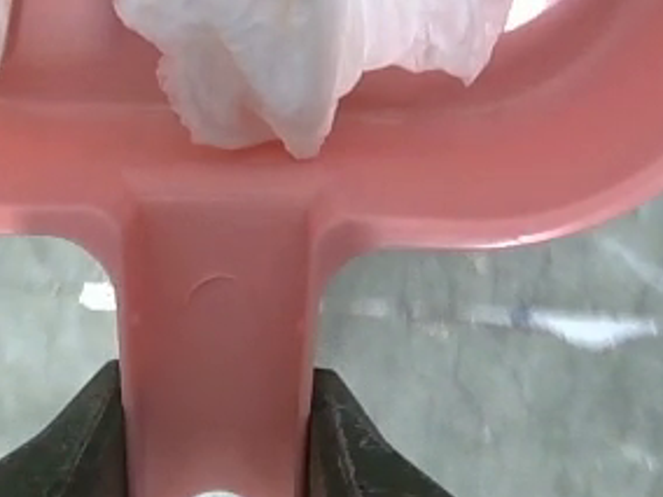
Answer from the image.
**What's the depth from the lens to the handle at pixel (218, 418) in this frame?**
About 127 millimeters.

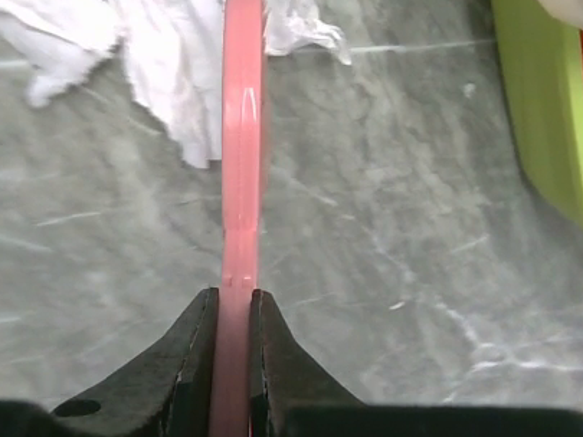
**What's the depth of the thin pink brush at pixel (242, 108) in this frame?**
About 141 millimeters.

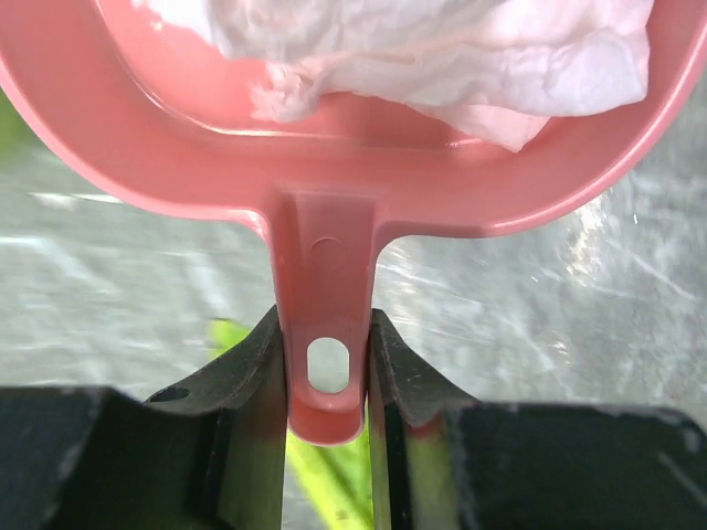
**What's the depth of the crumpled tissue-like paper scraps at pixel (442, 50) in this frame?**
About 106 millimeters.

